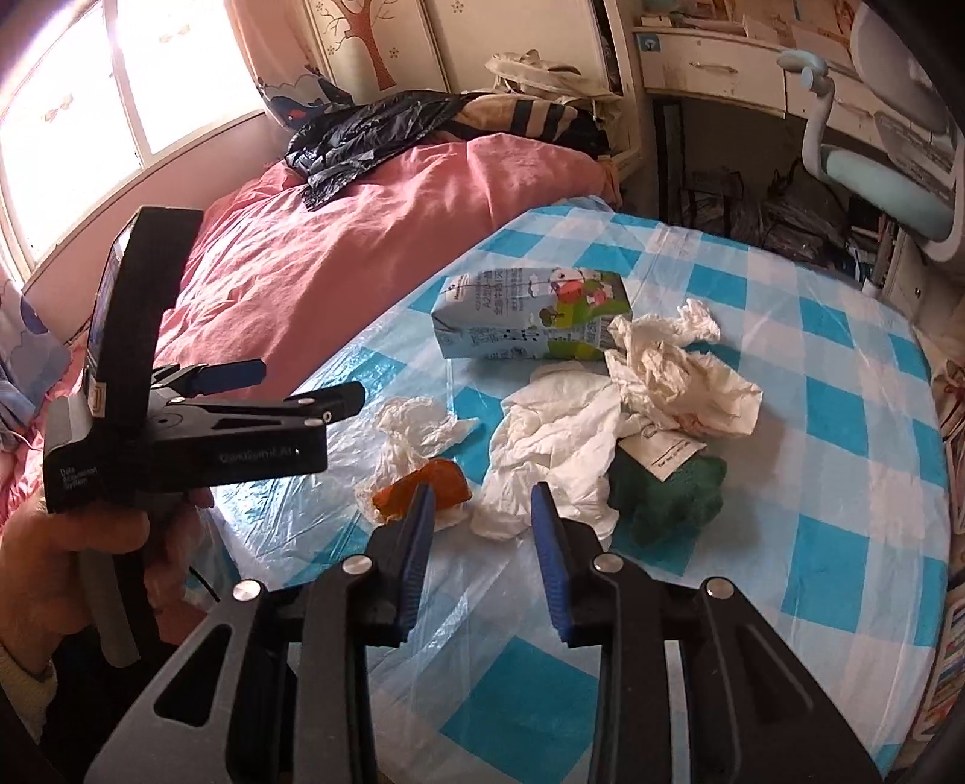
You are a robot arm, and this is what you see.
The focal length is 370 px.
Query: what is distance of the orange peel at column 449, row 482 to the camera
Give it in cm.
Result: About 16.8 centimeters
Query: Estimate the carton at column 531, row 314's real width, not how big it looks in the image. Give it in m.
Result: About 0.060 meters
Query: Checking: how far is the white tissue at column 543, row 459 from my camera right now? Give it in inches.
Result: About 6.8 inches
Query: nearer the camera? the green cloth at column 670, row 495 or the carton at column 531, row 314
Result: The green cloth
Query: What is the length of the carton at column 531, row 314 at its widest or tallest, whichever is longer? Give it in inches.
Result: About 4.6 inches
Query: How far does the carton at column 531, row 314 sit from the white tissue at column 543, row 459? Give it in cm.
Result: About 9.4 centimeters
